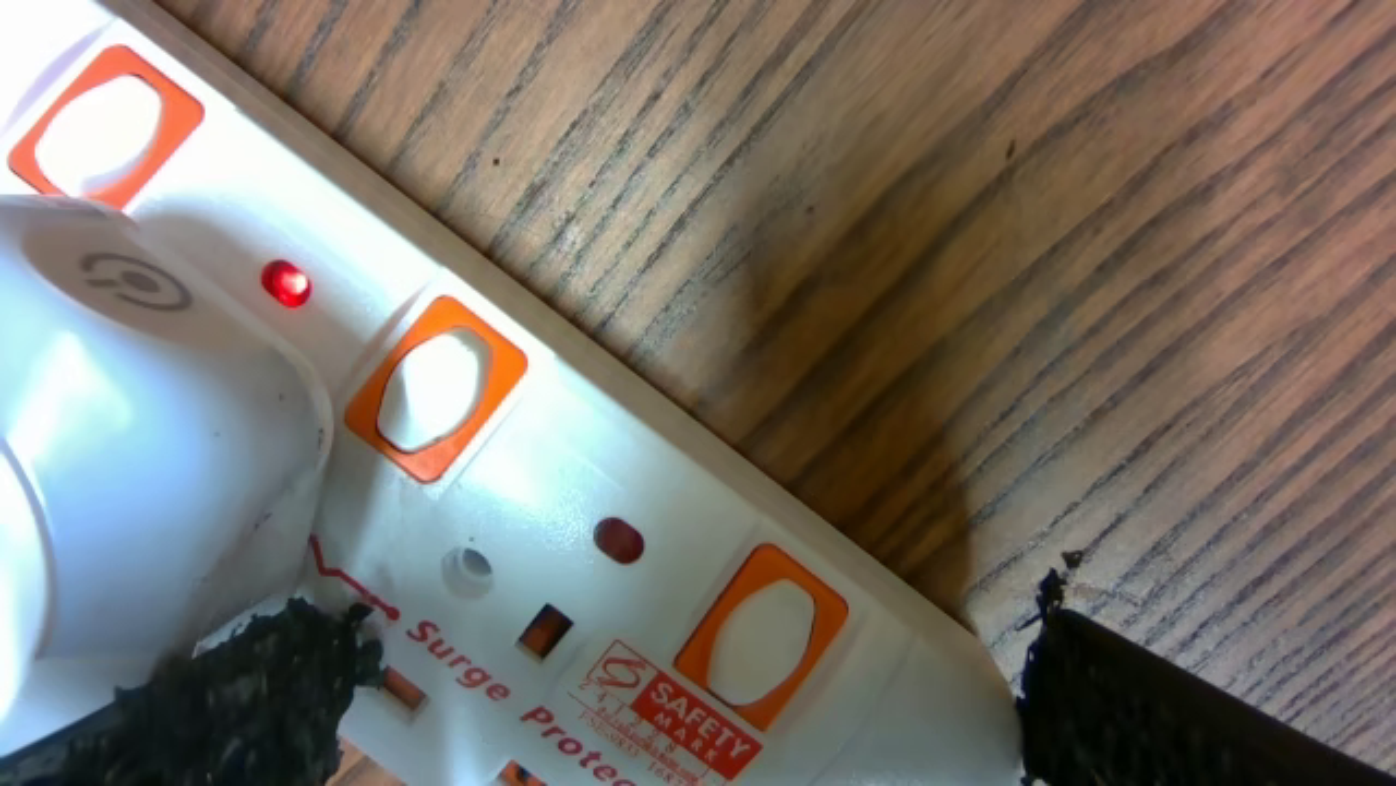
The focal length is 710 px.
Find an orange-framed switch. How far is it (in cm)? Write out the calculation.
Pixel: (768, 575)
Edges: (718, 697), (810, 572)
Span in pixels = √((810 − 718)² + (697 − 572)²) = 155 px
Actual span ≈ 2.1 cm
Depth = focal length × actual span ÷ span in pixels = 710 × 2.1 ÷ 155 = 9.6 cm
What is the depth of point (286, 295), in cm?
9.2
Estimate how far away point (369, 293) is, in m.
0.094
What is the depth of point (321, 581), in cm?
9.8
